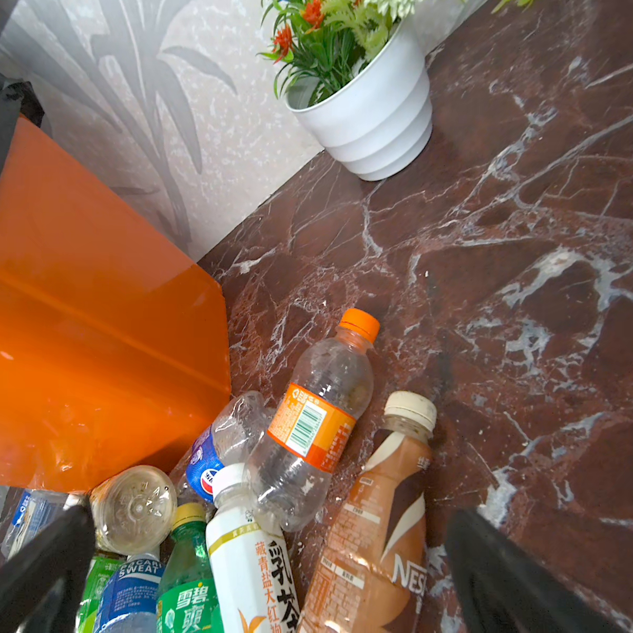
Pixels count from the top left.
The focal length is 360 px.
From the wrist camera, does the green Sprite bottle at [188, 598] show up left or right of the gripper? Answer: Left.
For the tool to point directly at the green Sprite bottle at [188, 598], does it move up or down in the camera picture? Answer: Down.
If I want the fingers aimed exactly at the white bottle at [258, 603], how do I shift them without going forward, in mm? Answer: 2 mm left, then 163 mm down.
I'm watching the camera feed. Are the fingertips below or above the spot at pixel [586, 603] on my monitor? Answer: Above.
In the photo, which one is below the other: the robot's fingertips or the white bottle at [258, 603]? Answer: The white bottle at [258, 603].
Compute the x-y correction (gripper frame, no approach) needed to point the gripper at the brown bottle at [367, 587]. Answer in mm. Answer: 56 mm right, then 115 mm down.
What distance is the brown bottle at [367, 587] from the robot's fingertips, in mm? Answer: 136 mm.
